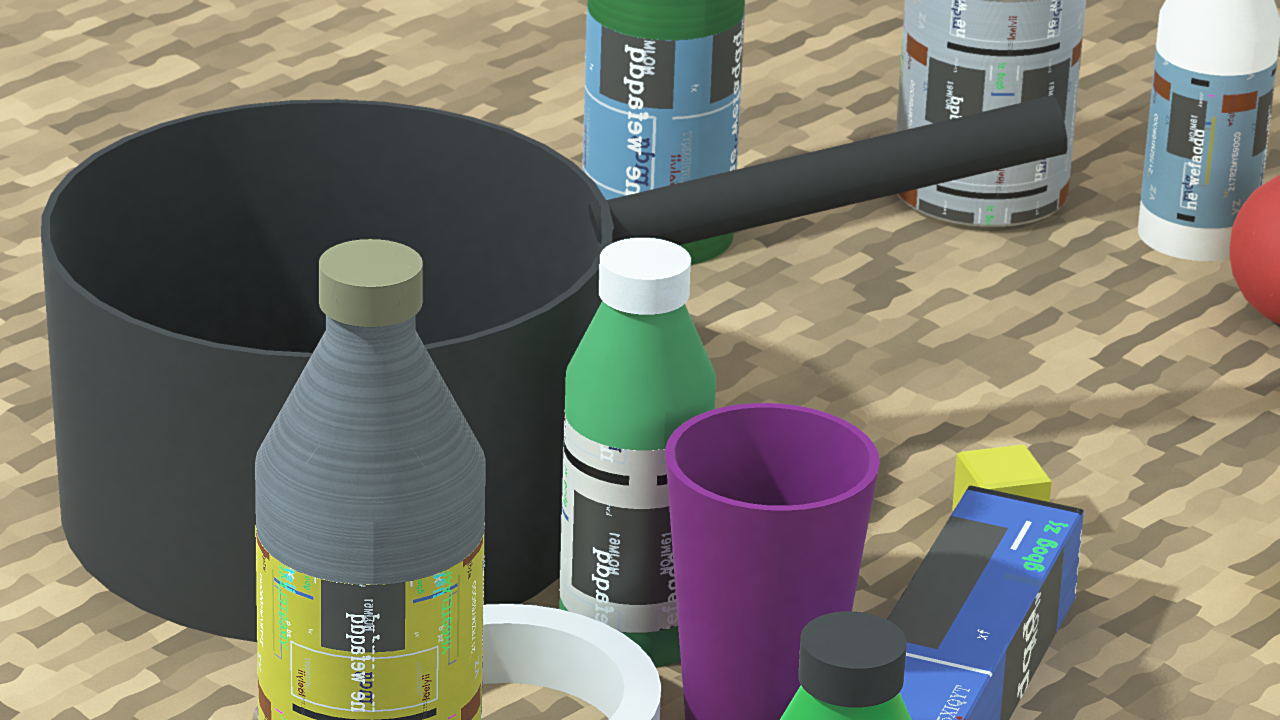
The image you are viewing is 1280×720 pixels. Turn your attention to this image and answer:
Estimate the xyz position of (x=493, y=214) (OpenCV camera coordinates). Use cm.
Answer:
(-5.4, -5.4, 153.0)

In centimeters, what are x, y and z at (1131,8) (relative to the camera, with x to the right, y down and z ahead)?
(22.8, -16.3, 191.6)

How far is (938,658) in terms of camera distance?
1.352 m

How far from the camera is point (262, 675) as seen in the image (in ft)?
4.086

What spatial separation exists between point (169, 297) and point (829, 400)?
25.4 cm

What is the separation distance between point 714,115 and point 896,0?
0.292m

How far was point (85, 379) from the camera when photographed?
1.408 m

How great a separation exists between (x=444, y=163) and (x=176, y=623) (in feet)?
0.705

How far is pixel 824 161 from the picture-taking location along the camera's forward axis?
1.469m

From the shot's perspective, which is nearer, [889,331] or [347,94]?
[889,331]

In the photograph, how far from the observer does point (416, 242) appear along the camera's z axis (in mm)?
1551

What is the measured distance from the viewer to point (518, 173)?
1515 mm

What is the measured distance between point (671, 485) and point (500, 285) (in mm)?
234

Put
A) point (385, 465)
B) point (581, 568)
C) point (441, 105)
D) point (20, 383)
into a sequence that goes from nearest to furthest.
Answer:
1. point (385, 465)
2. point (581, 568)
3. point (20, 383)
4. point (441, 105)

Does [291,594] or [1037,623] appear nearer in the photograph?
[291,594]

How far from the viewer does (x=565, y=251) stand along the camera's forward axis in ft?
4.935

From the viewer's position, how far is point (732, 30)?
5.367 ft
